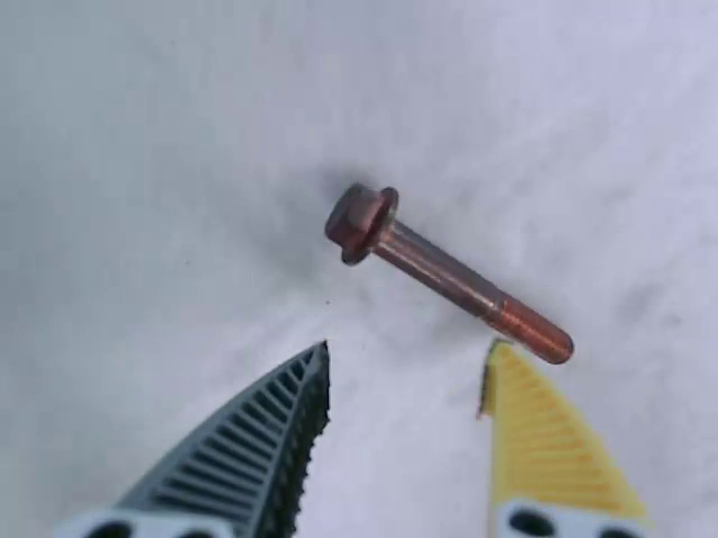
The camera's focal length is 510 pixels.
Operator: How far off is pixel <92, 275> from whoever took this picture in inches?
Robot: ~5.3 inches
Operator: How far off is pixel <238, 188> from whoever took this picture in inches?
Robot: ~5.0 inches
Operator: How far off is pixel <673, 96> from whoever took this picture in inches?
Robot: ~4.8 inches
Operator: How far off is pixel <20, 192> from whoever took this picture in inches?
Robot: ~5.0 inches
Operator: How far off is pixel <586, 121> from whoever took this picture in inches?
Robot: ~4.9 inches
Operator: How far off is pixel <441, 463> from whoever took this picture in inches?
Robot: ~6.3 inches
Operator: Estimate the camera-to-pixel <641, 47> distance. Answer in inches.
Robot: ~4.6 inches
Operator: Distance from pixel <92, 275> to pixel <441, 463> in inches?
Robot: ~4.6 inches
